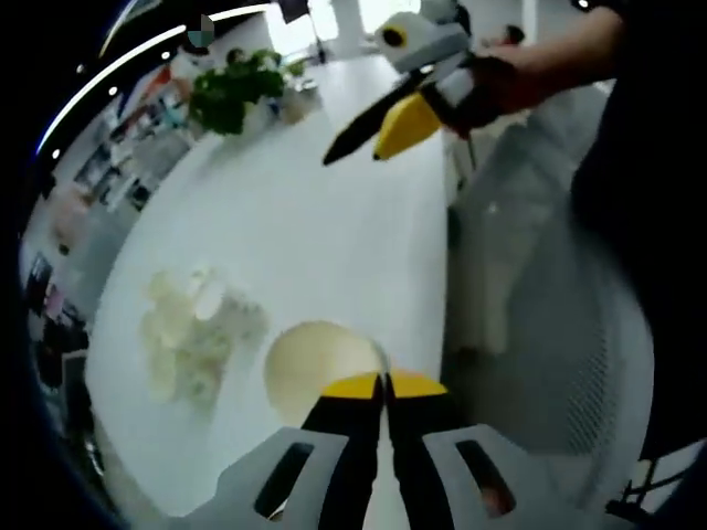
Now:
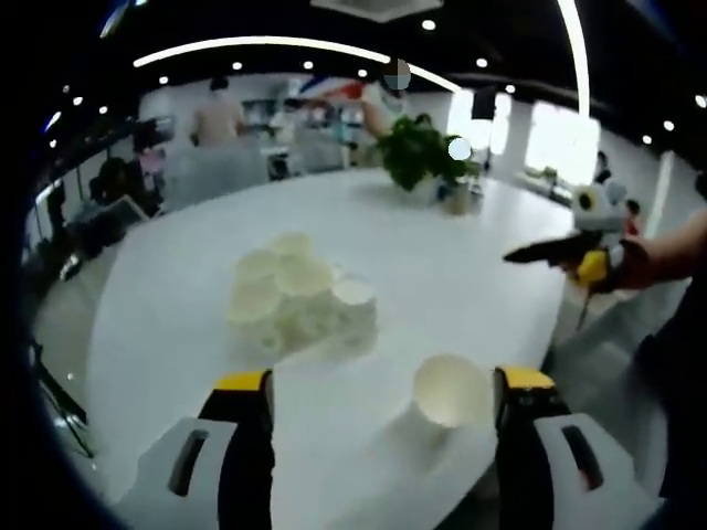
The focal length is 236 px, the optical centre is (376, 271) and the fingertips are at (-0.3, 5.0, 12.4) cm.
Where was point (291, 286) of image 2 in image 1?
[170, 336]
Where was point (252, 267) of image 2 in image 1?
[149, 334]
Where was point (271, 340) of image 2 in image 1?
[200, 385]
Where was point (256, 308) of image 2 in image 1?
[168, 372]
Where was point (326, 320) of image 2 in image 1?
[218, 334]
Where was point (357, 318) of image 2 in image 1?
[227, 321]
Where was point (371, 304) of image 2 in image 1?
[228, 300]
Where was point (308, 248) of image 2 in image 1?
[169, 281]
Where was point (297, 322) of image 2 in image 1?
[204, 353]
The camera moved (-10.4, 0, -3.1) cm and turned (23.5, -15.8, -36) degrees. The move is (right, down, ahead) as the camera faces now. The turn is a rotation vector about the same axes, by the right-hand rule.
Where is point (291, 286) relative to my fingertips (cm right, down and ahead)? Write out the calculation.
In image 1: (170, 336)
Lens distortion: too large to triangulate
Depth by eye: about 26.4 cm
Right of the camera: about -10.1 cm
Down from the camera: about 1.7 cm
Offset = (right, down, depth) - fingertips = (-10.1, 1.7, 26.4) - (-0.3, 5.0, 12.4) = (-9.8, -3.3, 14.0) cm
If I closed now, would that point be between the fingertips? no
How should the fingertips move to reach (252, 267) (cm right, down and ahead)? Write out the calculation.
In image 1: (149, 334)
Lens distortion: too large to triangulate
Depth by eye: about 29.3 cm
Right of the camera: about -17.2 cm
Down from the camera: about -0.5 cm
Offset = (right, down, depth) - fingertips = (-17.2, -0.5, 29.3) - (-0.3, 5.0, 12.4) = (-16.9, -5.5, 16.9) cm
If I closed now, would that point be between the fingertips? no
